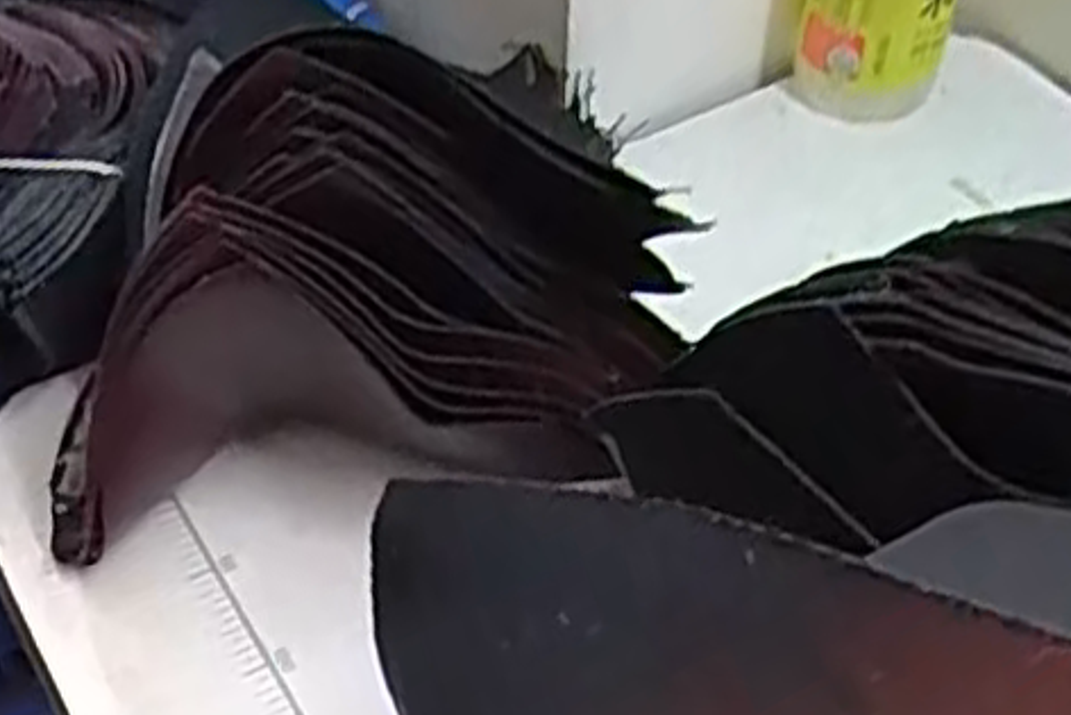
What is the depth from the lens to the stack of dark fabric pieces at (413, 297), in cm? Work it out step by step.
Edges: (100, 343), (683, 343)
True size across the line of sight ≈ 20.7 cm
Apparent size = 683 − 100 = 583 px
Focal length ≈ 1440 px
Distance = focal length × true size / apparent size = 1440 × 20.7 / 583 = 51.1 cm
